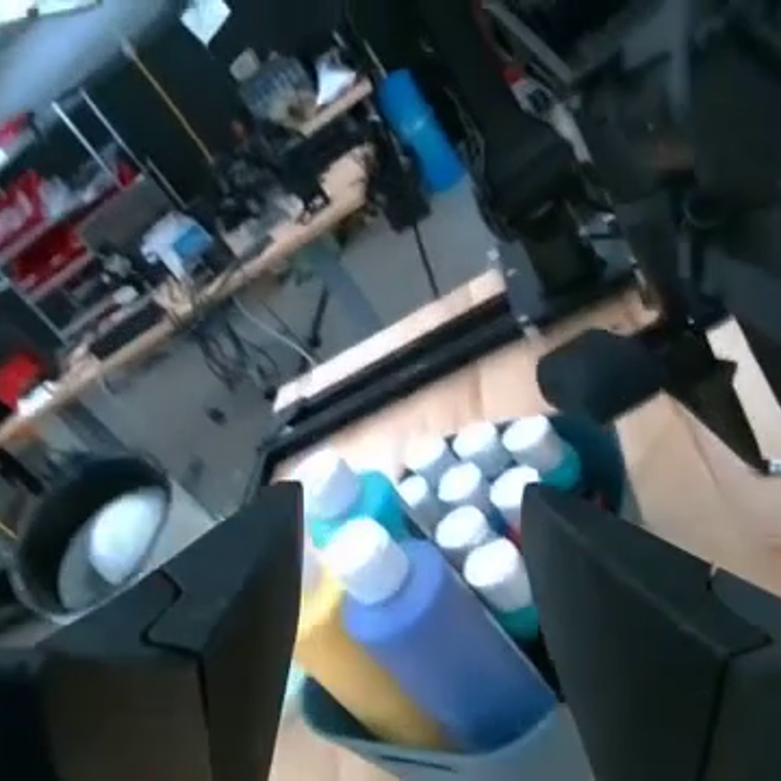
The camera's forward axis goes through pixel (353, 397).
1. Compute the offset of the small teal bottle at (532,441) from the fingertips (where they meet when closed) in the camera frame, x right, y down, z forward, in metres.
(0.084, 0.004, 0.259)
